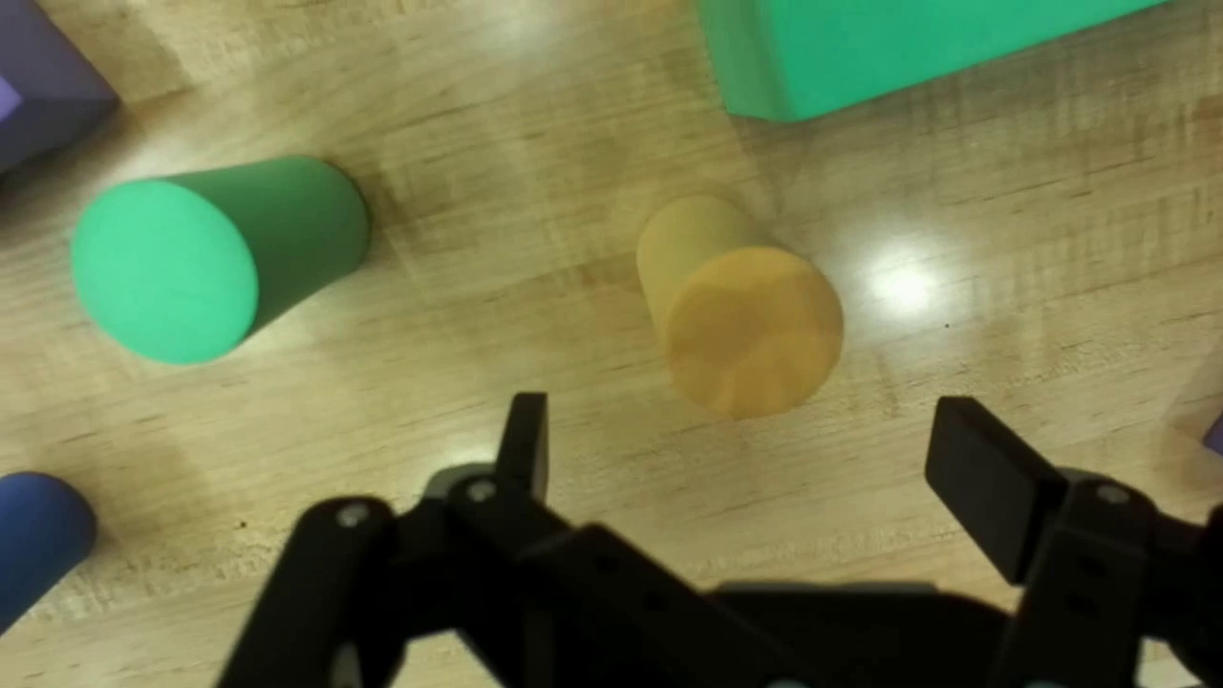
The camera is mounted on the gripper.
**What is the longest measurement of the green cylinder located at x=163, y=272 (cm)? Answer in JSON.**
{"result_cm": 7.9}

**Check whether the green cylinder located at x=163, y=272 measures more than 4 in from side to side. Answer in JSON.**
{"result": false}

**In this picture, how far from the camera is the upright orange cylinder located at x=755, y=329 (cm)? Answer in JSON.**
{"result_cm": 14.1}

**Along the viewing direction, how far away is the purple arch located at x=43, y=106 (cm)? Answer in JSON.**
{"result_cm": 17.5}

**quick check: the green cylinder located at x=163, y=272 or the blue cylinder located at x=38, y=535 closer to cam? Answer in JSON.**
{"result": "green cylinder"}

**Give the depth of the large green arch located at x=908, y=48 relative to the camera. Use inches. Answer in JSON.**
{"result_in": 5.1}

